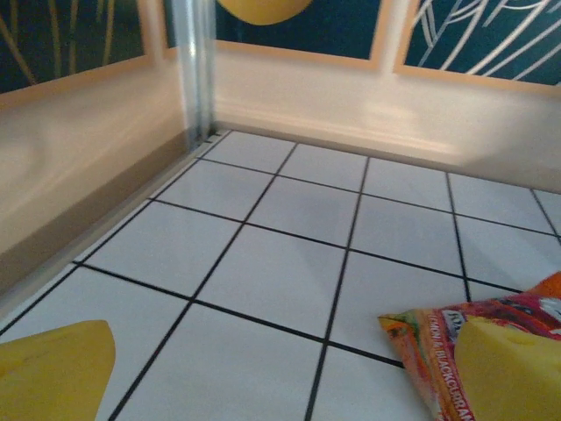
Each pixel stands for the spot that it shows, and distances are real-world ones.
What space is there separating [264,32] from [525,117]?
0.345m

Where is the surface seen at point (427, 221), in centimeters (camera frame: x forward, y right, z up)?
(35.5, 15.2, -0.9)

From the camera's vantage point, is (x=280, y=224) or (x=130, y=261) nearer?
(x=130, y=261)

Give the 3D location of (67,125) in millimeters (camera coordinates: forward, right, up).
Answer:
(325, -200, 82)

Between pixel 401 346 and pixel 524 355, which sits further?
pixel 401 346

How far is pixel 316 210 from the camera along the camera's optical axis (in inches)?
14.12

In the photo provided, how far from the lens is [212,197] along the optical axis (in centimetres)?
36.5

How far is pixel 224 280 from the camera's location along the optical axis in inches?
10.68

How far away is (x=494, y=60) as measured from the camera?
1.308 ft

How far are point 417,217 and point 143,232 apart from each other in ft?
0.890

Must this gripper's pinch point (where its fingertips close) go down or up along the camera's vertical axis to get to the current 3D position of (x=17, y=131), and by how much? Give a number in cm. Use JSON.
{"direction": "up", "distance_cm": 10.1}

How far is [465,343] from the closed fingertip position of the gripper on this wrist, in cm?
4.8

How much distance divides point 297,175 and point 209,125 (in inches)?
8.04

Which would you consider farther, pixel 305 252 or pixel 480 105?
pixel 480 105

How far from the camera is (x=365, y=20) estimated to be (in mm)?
419

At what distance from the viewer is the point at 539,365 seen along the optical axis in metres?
0.068

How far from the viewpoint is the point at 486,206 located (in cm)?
38.5

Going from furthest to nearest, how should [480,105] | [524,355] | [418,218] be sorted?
[480,105], [418,218], [524,355]

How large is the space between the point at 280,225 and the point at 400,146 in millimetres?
242

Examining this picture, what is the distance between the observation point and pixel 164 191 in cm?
36.9

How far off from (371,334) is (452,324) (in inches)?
2.07

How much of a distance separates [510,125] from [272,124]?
312 millimetres

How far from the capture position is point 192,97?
1.652 feet

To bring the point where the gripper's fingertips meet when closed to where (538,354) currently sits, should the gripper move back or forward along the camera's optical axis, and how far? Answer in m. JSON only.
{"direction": "back", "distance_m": 0.022}

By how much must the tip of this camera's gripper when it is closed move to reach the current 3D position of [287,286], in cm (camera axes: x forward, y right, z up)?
(17.6, 0.6, -2.3)

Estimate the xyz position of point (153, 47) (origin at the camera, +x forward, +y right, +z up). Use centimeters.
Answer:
(42.1, -15.3, 20.1)

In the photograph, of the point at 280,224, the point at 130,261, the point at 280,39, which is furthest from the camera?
the point at 280,39
